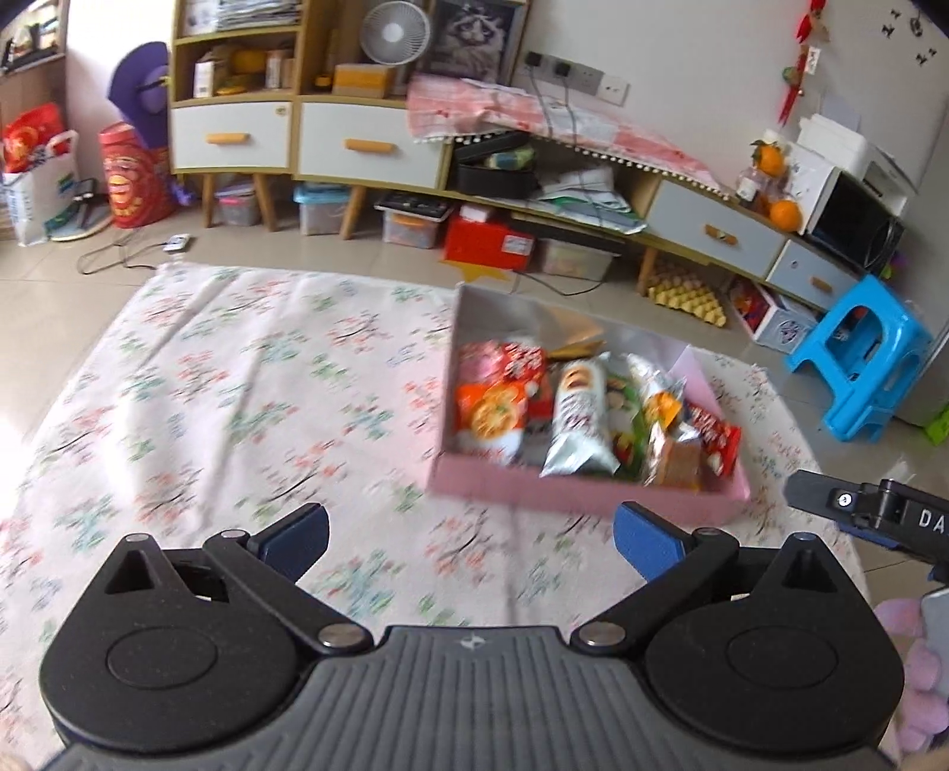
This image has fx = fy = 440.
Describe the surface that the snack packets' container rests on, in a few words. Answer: A table with a floral cloth
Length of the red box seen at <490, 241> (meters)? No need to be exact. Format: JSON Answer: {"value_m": 0.23}
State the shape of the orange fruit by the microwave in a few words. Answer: Round, like a ball
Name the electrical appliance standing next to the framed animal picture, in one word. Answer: Fan
